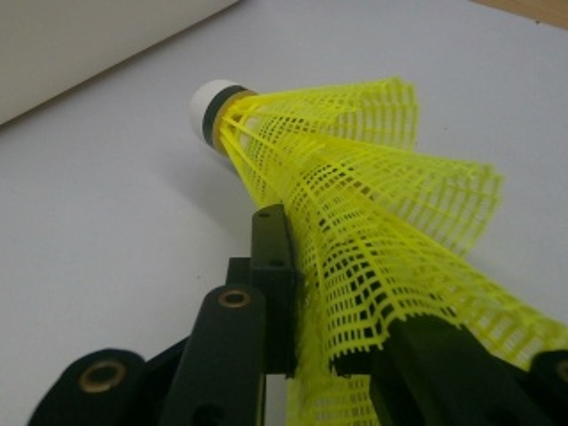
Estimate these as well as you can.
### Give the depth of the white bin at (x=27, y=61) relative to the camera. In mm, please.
Approximately 172 mm.

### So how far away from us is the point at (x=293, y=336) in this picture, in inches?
About 3.1 in from the camera.

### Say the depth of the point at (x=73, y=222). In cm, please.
About 15.3 cm.

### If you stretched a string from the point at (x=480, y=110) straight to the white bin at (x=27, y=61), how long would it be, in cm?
Estimated: 21.9 cm.

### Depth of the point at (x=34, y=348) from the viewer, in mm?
Somewhere near 123 mm.

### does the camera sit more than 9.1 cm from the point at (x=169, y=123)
yes

